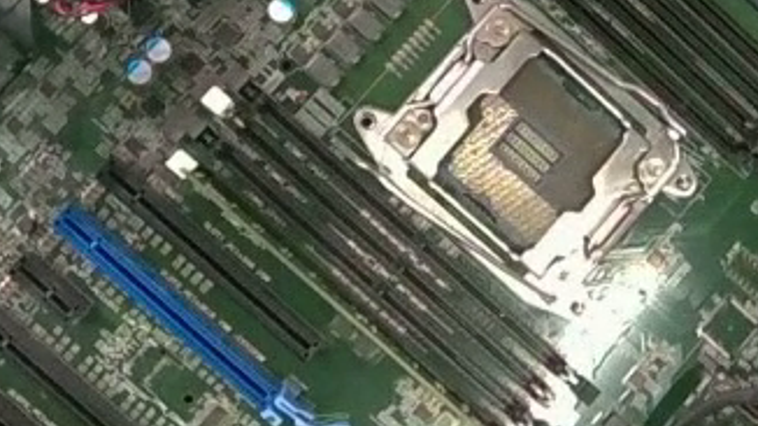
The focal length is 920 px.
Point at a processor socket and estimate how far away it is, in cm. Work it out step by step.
Position in the image: (524, 147)
Opposite edges: (432, 70), (626, 227)
Span in pixels = sqrt((626 - 432)**2 + (227 - 70)**2) = 250 px
Actual span ~ 8.4 cm
Depth = focal length * actual span / span in pixels = 920 * 8.4 / 250 = 30.9 cm
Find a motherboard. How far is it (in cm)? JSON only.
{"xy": [424, 147], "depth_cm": 30.1}
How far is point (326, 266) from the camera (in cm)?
30.4
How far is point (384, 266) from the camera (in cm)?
30.4
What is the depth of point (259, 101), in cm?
29.9
